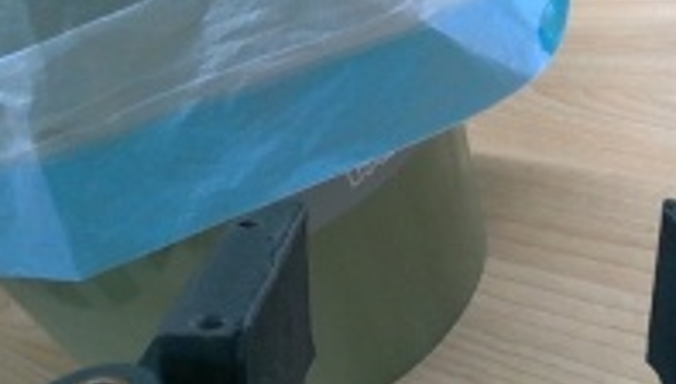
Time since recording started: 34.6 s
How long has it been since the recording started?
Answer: 34.6 s
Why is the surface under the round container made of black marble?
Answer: It isn't black marble; the surface has a light wood-grain look.
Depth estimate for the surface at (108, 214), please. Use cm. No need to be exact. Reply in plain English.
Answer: The depth of the surface at (108, 214) is 18 cm.
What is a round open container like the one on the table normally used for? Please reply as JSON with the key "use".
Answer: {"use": "holding or collecting items"}
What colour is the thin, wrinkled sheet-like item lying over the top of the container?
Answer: It is blue, with a paler whitish part.
